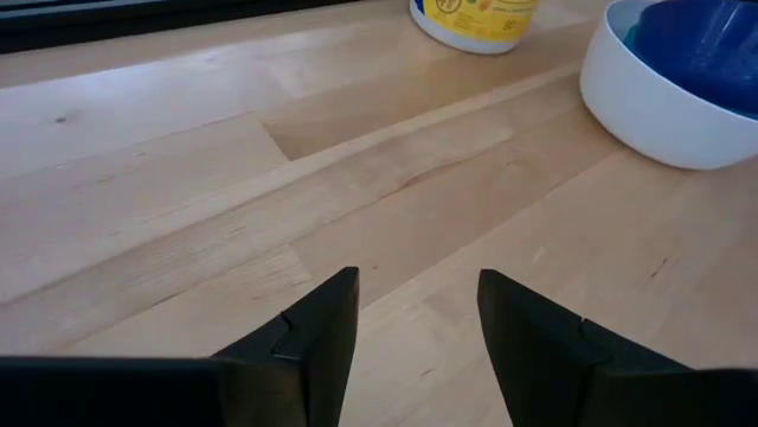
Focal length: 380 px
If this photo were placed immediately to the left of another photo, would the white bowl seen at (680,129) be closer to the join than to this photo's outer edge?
yes

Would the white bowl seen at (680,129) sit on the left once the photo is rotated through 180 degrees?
yes

